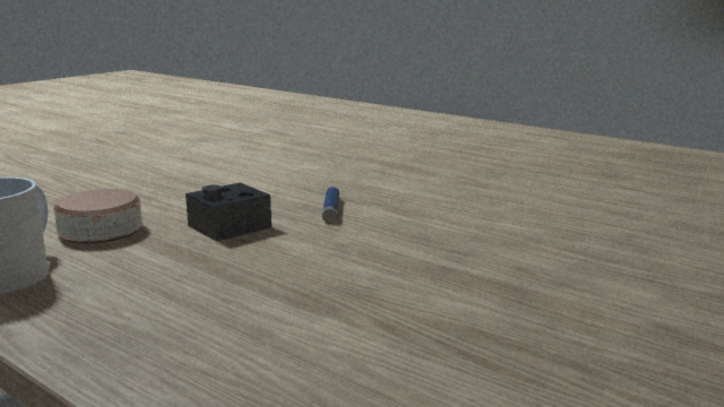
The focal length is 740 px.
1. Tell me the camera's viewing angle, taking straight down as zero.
~72 deg.
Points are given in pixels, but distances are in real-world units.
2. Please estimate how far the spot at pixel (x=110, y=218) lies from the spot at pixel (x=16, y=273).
~124 mm.
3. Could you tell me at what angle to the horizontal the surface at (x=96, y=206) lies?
~2 deg.
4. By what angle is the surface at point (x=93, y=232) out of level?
~90 deg.
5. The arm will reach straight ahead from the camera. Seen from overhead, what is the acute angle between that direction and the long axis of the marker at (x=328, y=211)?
~0 deg.
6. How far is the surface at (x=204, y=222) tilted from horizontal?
~90 deg.
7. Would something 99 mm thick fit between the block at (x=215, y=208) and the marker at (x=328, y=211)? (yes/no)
No.
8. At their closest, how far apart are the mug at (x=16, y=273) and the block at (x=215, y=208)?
~136 mm.
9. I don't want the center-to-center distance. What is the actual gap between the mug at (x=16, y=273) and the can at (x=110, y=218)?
~19 mm.
